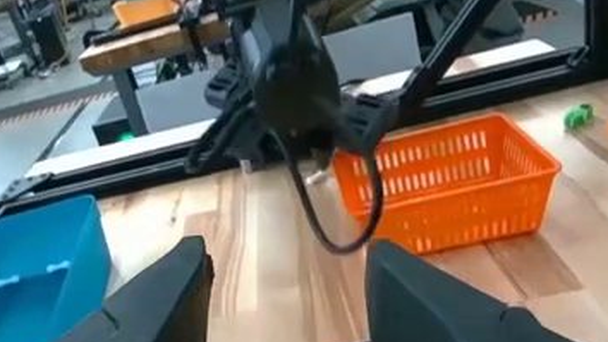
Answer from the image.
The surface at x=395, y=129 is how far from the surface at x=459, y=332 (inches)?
The distance separating the surface at x=459, y=332 and the surface at x=395, y=129 is roughly 23.3 inches.
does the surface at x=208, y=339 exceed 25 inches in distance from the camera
No.
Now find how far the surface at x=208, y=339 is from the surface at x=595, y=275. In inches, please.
The 3D distance between the surface at x=595, y=275 and the surface at x=208, y=339 comes to 10.5 inches.
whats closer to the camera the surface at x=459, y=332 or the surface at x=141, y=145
From the camera's viewpoint, the closer of the surface at x=459, y=332 and the surface at x=141, y=145 is the surface at x=459, y=332.
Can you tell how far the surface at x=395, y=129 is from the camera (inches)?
Looking through the camera, the surface at x=395, y=129 is about 25.7 inches away.
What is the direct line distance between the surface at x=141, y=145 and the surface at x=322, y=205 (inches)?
The 3D distance between the surface at x=141, y=145 and the surface at x=322, y=205 comes to 13.4 inches.
